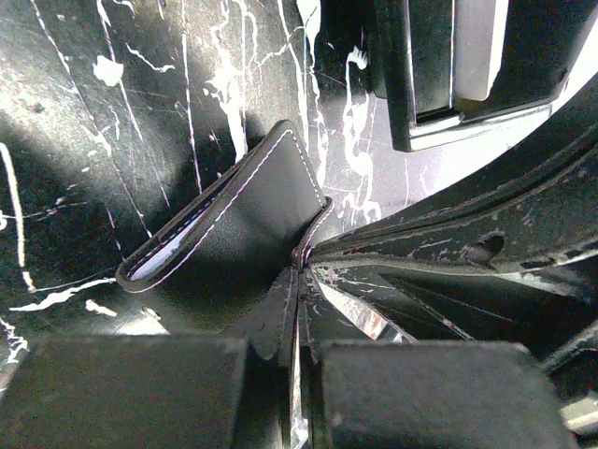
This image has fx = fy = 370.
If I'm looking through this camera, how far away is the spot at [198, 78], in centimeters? Approximately 10.6 centimeters
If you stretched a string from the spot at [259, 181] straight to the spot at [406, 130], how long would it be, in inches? Approximately 2.9 inches
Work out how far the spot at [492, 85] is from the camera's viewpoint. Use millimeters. Approximately 160 millimeters
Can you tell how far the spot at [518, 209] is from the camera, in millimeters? Approximately 80 millimeters
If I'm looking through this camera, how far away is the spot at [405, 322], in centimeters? Approximately 12.6 centimeters
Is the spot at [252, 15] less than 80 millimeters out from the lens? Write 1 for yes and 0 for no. 0
